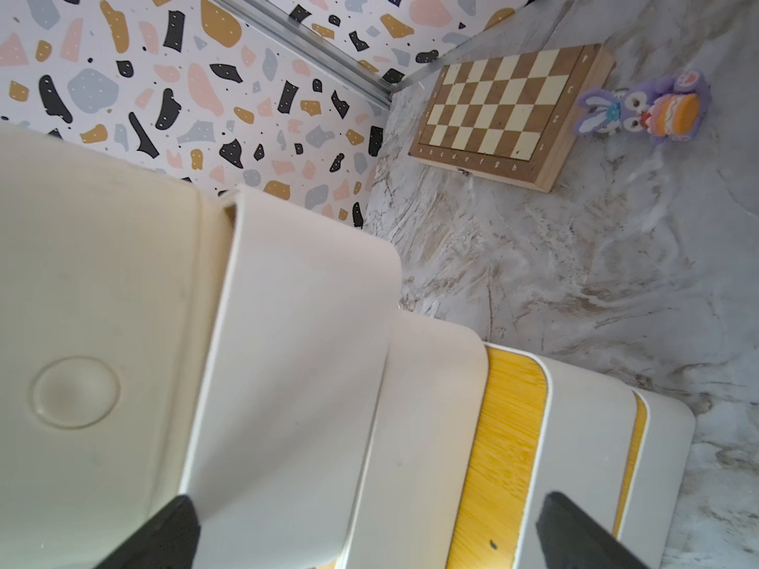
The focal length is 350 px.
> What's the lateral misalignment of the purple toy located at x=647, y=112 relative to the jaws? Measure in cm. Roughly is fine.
21 centimeters to the right
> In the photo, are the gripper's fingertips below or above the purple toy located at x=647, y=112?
below
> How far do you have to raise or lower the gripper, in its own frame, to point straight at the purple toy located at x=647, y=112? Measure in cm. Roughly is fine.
10 centimeters up
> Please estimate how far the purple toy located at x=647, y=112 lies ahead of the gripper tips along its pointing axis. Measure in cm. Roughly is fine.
24 centimeters
